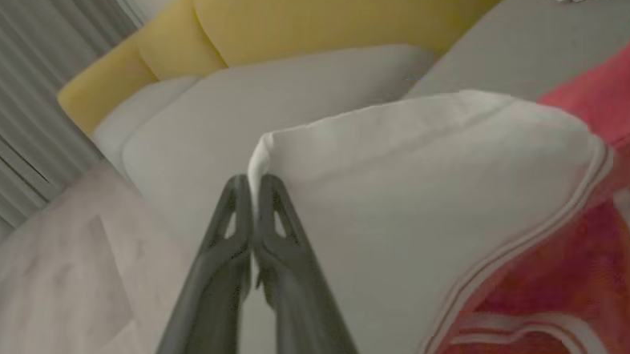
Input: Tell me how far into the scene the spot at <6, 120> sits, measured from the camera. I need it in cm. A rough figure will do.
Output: 273 centimeters or so.
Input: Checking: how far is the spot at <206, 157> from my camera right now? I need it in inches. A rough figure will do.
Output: It's 30 inches away.
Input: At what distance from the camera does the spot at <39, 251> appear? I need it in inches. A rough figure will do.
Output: That's 82 inches.
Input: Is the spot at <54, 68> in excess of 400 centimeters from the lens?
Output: nope
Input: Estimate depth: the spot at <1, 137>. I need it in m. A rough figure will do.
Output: Close to 2.73 meters.
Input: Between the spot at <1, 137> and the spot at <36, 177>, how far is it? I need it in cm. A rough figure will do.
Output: They're about 42 centimeters apart.
